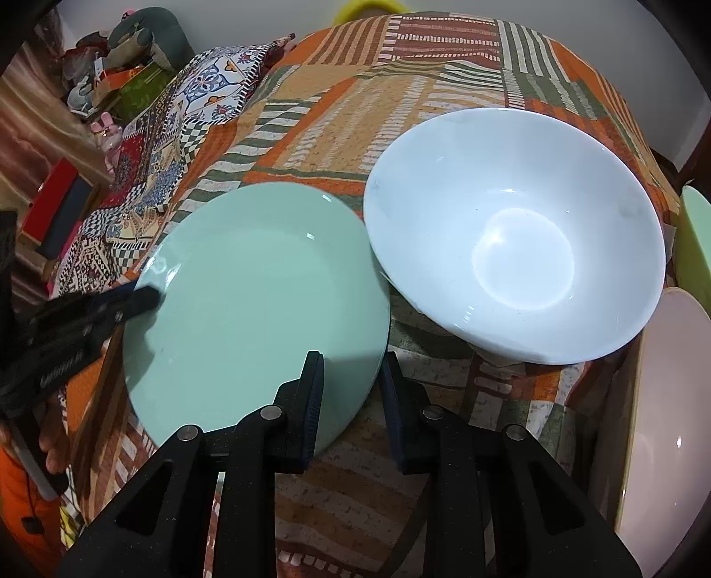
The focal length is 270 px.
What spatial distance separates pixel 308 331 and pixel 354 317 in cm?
2.5

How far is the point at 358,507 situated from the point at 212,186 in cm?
25.5

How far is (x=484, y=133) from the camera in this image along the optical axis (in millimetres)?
124

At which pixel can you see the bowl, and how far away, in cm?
(515, 235), 13.1 cm

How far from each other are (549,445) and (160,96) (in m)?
0.900

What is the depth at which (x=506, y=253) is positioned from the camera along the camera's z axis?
0.130 meters

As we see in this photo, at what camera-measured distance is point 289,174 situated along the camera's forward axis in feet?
0.628

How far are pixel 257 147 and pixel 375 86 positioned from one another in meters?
0.145

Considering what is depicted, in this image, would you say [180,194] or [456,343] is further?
[180,194]

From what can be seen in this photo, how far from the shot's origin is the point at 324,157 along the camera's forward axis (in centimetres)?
19.1

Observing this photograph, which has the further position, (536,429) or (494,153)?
(494,153)

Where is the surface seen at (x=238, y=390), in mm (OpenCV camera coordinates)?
(-59, 51, 135)

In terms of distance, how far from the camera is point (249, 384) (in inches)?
5.30

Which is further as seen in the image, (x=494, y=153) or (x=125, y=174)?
(x=125, y=174)

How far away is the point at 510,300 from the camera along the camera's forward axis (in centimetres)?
11.9

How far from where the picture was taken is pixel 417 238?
0.398 ft

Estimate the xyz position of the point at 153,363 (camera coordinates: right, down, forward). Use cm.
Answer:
(-13.0, 4.6, 14.8)

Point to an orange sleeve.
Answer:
[18,511]

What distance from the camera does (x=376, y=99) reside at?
21.8 cm
